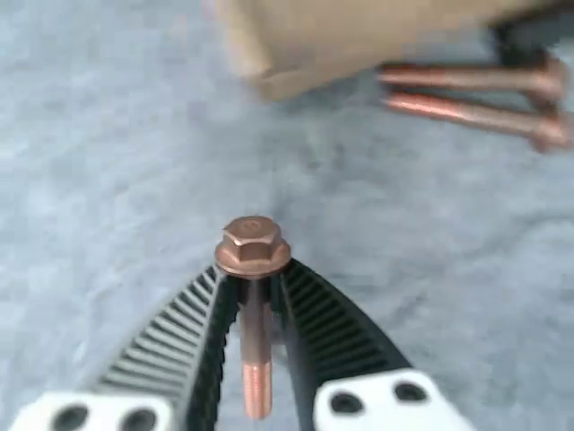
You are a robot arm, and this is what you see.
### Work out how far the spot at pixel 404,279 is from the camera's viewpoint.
about 180 mm

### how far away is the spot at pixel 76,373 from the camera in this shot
about 187 mm

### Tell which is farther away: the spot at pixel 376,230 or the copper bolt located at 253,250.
the spot at pixel 376,230

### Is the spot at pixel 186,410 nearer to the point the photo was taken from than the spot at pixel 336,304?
yes

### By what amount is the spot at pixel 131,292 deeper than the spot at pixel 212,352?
about 94 mm

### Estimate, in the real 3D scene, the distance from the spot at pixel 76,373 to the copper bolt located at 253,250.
about 130 mm

